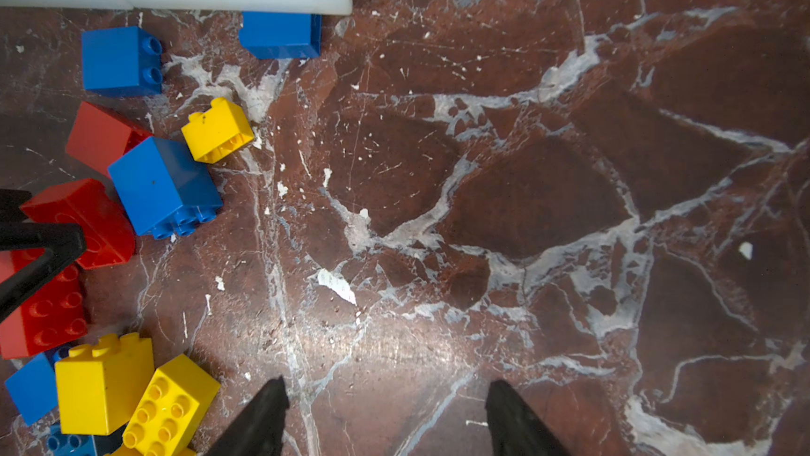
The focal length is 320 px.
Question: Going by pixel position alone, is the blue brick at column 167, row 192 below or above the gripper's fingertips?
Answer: above

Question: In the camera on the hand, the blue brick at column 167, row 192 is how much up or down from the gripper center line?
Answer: up 2.3 cm

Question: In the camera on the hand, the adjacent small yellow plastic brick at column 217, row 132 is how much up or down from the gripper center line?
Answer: up 4.6 cm

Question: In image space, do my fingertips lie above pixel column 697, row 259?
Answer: no

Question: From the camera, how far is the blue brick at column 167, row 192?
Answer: approximately 16.2 cm

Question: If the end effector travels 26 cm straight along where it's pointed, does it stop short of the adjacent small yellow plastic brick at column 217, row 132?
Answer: no

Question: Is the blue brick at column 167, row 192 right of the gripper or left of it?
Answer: left

